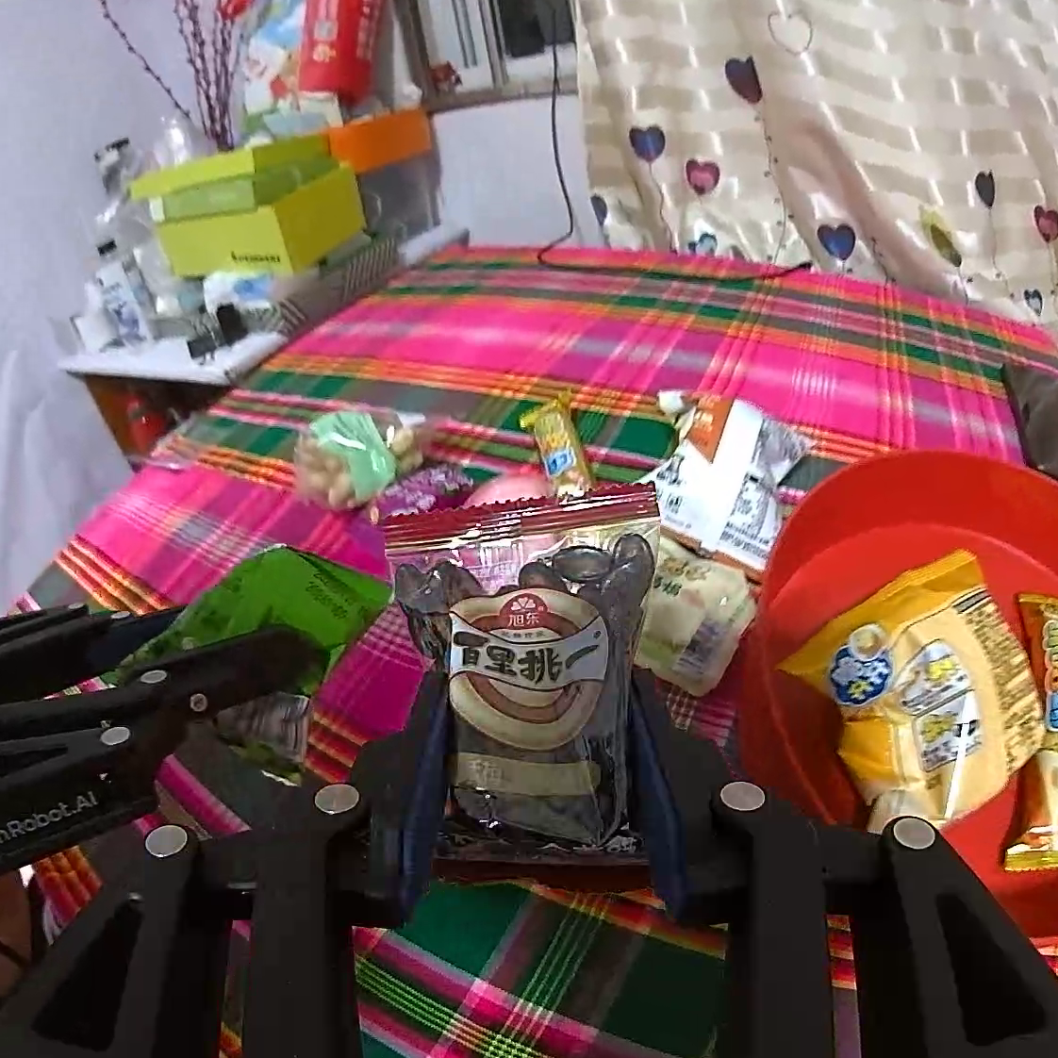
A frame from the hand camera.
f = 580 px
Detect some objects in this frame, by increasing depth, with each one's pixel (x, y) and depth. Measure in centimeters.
1. clear plastic snack package: [533, 612]; 11.4 cm
2. yellow snack bag: [933, 689]; 14.4 cm
3. clear plastic snack package: [700, 610]; 22.5 cm
4. clear plastic snack package: [717, 489]; 25.0 cm
5. purple candy wrapper: [432, 487]; 28.1 cm
6. clear plastic snack package: [344, 459]; 30.0 cm
7. yellow snack bar: [560, 451]; 30.8 cm
8. yellow-green box: [262, 158]; 52.4 cm
9. yellow-green box: [291, 234]; 55.6 cm

